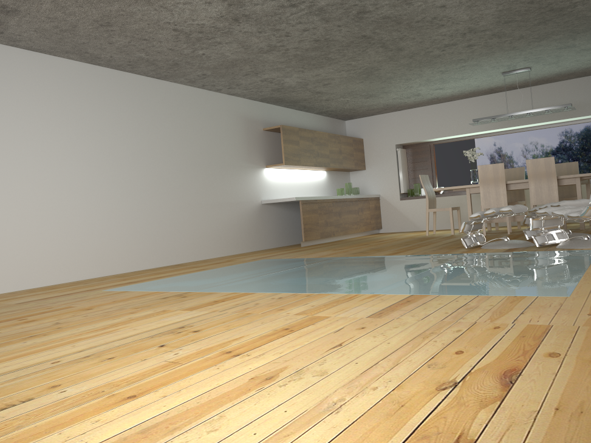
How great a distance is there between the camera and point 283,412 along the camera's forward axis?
1445 mm

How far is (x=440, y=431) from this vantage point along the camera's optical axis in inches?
49.2

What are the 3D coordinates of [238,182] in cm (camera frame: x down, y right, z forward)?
(-61, -88, 830)

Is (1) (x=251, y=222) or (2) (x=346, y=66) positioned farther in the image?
(1) (x=251, y=222)

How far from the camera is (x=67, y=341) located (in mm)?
2621

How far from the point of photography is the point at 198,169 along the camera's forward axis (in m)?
7.56

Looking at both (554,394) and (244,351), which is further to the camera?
(244,351)

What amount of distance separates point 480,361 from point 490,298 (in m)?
1.16

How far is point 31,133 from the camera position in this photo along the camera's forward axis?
5484 millimetres

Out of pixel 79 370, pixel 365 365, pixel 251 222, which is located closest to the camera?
pixel 365 365

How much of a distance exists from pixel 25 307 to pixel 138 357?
7.37 feet

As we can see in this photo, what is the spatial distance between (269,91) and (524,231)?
13.8 ft

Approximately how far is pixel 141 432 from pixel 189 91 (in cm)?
665

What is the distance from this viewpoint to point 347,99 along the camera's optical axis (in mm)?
9288

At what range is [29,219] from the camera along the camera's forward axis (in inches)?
213

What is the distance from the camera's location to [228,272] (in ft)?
17.9

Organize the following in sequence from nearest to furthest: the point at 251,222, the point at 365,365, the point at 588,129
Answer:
the point at 365,365 < the point at 251,222 < the point at 588,129

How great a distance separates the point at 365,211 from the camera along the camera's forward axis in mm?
10582

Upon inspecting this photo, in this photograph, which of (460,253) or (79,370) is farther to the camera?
(460,253)

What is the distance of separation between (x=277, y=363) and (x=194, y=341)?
608 millimetres

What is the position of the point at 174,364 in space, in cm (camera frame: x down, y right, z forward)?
(54, -45, 203)

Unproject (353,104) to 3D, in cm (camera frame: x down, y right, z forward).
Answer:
(-214, 105, 976)

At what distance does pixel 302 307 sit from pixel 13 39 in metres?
4.18
